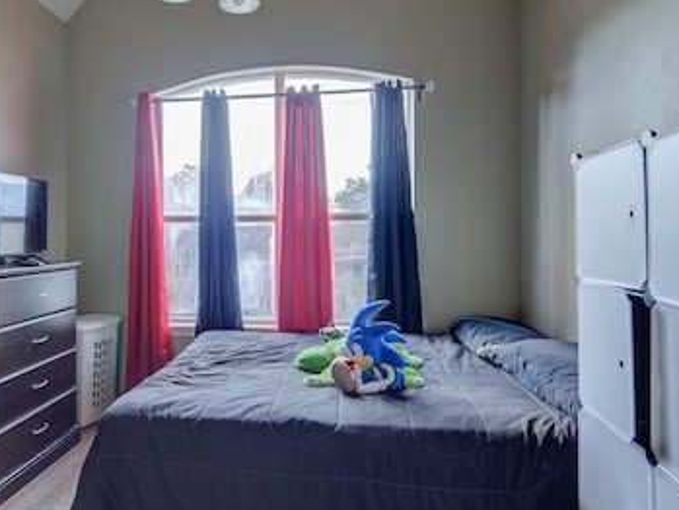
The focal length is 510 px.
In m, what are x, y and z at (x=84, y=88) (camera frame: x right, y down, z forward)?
(-1.92, -1.25, 3.53)

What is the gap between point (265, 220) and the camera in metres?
3.67

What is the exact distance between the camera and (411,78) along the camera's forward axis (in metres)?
3.55

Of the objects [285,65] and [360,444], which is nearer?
[360,444]

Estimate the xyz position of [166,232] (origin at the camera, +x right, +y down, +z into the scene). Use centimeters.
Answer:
(-131, -17, 367)

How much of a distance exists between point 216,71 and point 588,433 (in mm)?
3051

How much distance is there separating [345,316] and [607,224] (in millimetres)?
2346

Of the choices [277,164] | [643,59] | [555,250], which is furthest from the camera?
[277,164]

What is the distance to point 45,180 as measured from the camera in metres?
3.27

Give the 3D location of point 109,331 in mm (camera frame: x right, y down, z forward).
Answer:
(-1624, 538, 3419)

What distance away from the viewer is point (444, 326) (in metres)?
3.63

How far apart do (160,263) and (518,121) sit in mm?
2601

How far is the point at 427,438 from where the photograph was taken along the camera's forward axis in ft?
5.88

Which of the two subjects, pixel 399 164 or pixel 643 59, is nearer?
pixel 643 59

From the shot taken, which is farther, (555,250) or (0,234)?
(555,250)

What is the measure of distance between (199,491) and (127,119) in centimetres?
278

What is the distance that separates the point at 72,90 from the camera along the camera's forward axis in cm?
353

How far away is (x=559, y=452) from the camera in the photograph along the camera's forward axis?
1793mm

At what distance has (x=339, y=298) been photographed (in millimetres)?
3679

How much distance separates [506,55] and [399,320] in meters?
1.88

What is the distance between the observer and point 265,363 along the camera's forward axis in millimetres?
2583

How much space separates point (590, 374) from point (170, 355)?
277cm

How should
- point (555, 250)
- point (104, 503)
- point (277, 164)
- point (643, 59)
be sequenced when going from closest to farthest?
1. point (104, 503)
2. point (643, 59)
3. point (555, 250)
4. point (277, 164)
